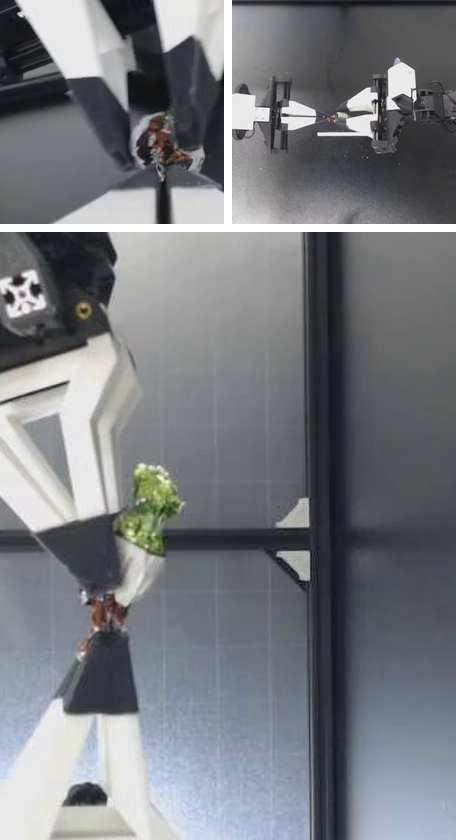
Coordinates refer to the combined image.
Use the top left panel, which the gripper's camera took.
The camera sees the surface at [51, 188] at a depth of 0.516 metres.
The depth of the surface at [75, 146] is 0.562 metres.
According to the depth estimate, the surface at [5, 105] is 0.671 metres from the camera.
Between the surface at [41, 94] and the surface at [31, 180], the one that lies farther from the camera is the surface at [41, 94].
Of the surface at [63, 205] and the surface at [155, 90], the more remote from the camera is the surface at [155, 90].
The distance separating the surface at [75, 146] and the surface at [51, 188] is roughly 0.060 metres.
